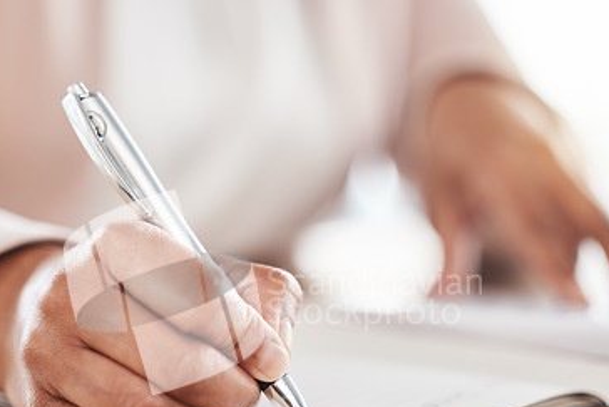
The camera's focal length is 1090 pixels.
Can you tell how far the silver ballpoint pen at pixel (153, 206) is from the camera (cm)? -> 33.7 centimeters
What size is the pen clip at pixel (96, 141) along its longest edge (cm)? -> 4.8 centimeters
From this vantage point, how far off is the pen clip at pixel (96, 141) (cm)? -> 33.6 centimeters
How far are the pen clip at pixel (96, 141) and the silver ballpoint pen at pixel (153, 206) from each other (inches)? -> 1.1 inches
